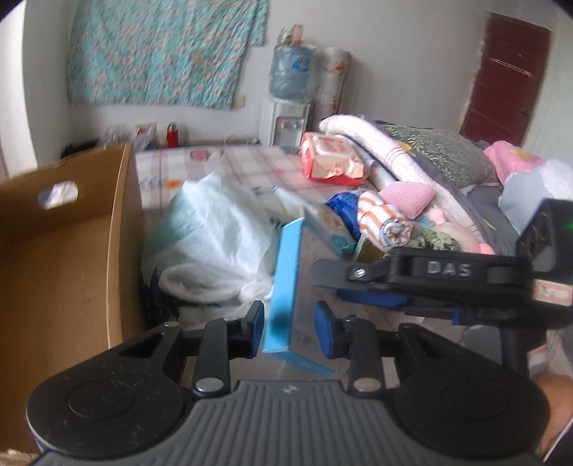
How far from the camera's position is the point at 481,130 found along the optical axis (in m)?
2.169

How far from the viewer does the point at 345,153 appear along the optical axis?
538 millimetres

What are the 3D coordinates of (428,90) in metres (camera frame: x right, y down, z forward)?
(1.316, -1.501, 2.017)

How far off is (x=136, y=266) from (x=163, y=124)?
1821 mm

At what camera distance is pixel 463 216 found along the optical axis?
1.384 feet

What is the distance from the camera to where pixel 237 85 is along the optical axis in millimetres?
1642

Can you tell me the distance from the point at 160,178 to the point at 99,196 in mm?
159

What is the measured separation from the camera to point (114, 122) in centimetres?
144.5

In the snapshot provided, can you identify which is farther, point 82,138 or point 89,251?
point 82,138

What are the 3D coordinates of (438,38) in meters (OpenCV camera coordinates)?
(1.381, -1.949, 1.648)

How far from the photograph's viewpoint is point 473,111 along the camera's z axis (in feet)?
7.162

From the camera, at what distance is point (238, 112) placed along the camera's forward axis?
1.780 metres

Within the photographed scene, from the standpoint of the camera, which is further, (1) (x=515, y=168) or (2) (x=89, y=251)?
(1) (x=515, y=168)

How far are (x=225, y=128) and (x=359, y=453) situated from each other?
6.825 ft

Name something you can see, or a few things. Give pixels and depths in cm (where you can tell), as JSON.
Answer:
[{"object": "cardboard box", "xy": [64, 251], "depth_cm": 30.8}, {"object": "blue box", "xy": [285, 287]}]

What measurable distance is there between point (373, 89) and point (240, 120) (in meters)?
1.128

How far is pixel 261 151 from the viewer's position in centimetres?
62.6

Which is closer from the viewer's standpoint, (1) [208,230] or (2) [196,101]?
(1) [208,230]
